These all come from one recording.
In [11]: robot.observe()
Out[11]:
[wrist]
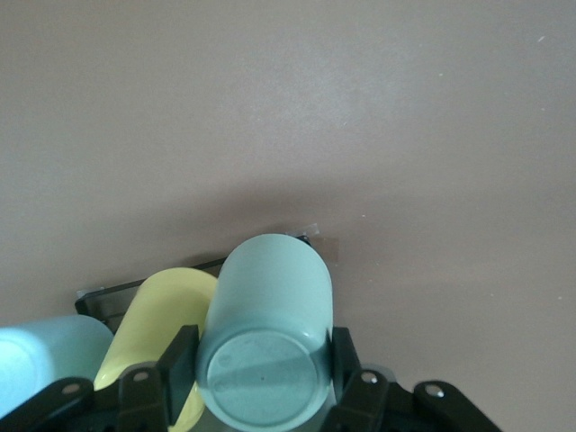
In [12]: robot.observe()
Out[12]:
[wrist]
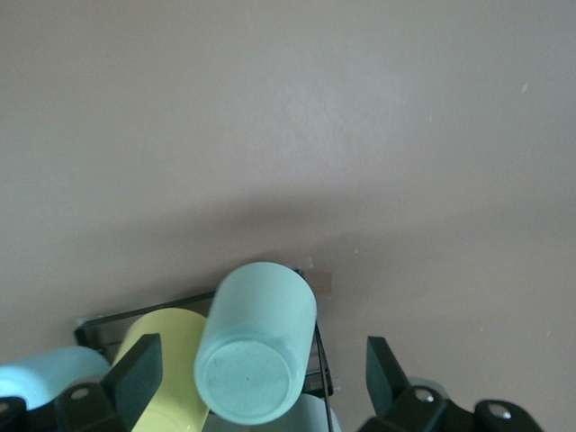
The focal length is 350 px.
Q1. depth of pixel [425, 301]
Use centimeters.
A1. 33.6 cm

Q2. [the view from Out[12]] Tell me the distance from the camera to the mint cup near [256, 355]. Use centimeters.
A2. 18.1 cm

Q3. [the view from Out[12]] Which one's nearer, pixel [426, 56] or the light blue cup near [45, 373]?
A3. the light blue cup near [45, 373]

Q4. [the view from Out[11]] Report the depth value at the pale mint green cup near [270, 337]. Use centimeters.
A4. 13.4 cm

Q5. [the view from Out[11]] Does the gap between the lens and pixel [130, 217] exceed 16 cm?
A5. yep

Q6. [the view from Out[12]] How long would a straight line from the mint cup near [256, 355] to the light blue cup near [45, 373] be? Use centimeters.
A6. 13.5 cm

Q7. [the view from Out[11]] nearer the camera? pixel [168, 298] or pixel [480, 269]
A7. pixel [168, 298]

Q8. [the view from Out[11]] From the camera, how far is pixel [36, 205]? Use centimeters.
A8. 31.0 cm

